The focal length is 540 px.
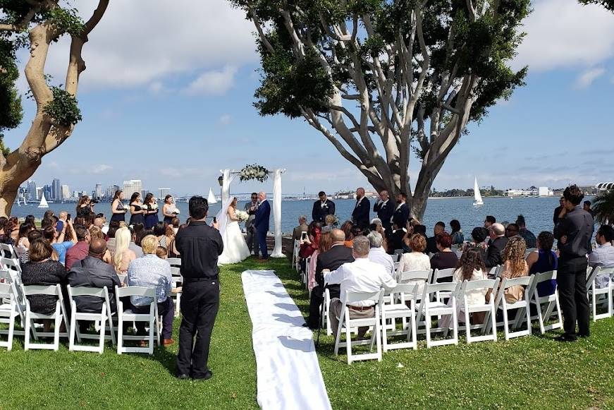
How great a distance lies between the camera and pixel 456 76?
14.3 metres

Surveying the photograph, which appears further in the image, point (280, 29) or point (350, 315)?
point (280, 29)

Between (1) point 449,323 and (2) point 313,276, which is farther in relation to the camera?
(2) point 313,276

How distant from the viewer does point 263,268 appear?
43.5 feet

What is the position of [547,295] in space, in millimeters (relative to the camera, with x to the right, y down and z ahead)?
(3229, 1212, 7297)

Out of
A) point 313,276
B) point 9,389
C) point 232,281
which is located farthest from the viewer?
point 232,281

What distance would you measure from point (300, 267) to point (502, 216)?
62.1m

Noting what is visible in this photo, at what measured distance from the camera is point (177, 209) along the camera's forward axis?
13.8m

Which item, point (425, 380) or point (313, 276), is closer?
point (425, 380)

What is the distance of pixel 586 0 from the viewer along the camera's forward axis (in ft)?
35.1

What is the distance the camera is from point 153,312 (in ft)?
20.2

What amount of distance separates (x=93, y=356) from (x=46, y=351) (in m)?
0.60

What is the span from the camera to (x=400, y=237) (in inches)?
464

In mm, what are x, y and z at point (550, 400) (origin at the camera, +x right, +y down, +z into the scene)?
(2249, 1800, 5008)

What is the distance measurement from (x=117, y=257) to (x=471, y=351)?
4.90 m

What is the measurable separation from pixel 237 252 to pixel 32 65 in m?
7.90

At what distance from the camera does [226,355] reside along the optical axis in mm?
6457

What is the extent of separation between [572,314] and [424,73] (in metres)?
7.96

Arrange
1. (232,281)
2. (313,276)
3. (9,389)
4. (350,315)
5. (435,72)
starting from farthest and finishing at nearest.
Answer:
1. (435,72)
2. (232,281)
3. (313,276)
4. (350,315)
5. (9,389)

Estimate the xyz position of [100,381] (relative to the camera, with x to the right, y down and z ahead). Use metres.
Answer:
(-2.05, 1.75, 5.38)

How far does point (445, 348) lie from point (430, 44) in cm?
1157

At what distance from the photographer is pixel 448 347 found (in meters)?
6.52

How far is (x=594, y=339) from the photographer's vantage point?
6676mm
